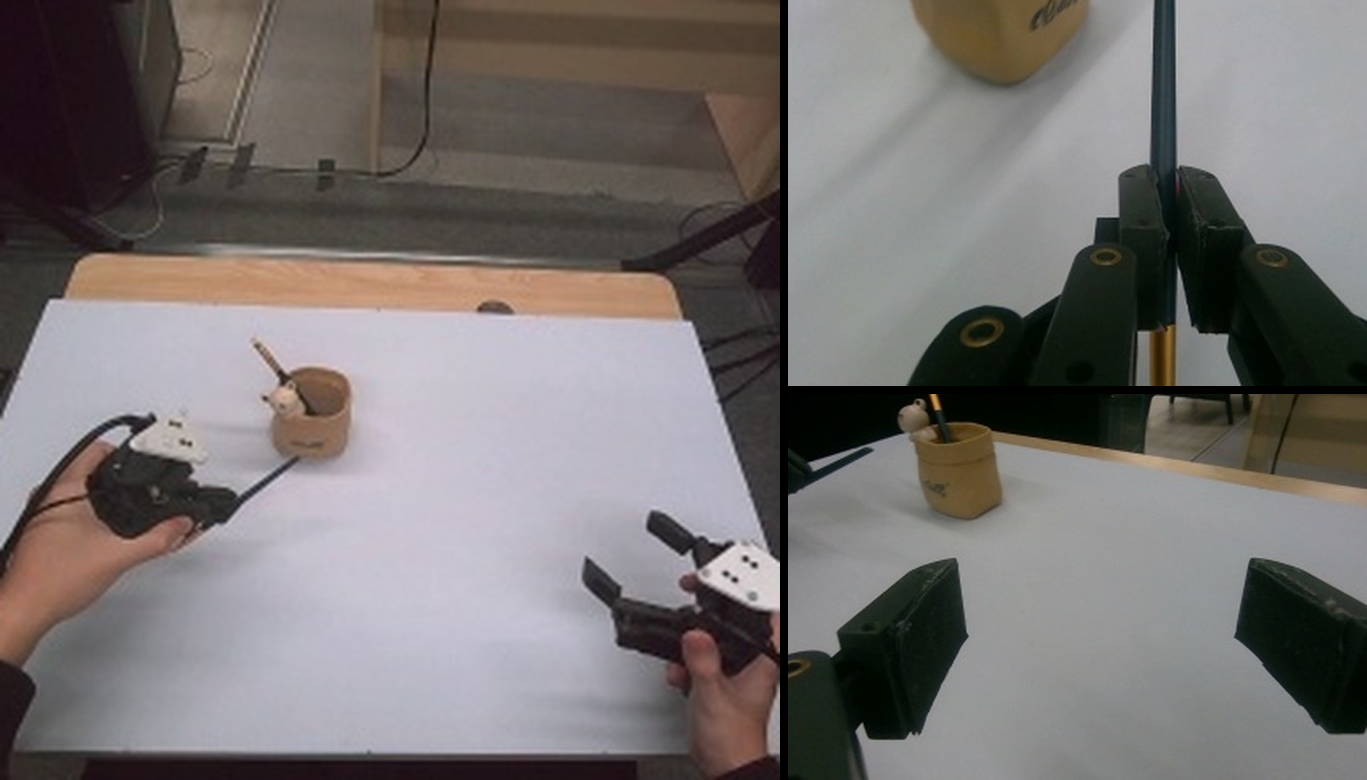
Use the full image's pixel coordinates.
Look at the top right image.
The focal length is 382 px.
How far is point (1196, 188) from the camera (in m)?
0.094
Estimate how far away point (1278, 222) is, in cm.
16.8
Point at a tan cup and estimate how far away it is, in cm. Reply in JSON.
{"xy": [1002, 25], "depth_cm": 14.9}
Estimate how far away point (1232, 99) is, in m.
0.188
